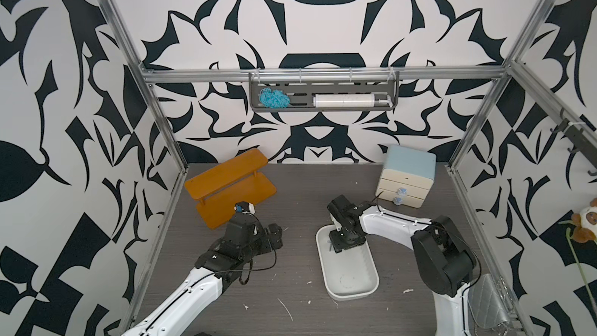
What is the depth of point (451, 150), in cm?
121.9
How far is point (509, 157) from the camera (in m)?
0.961
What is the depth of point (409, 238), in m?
0.549
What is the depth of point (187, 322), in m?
0.492
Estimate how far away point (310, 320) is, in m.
0.834
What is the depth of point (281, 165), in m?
1.251
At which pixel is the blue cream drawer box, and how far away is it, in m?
(407, 175), 0.986 m
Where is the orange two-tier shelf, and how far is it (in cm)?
(219, 189), 96.1 cm
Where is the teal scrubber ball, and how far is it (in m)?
(269, 96), 0.921 m
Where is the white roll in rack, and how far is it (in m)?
(319, 100), 0.917 m
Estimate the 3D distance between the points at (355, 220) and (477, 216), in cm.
66.5
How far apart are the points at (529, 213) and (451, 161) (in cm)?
43.7
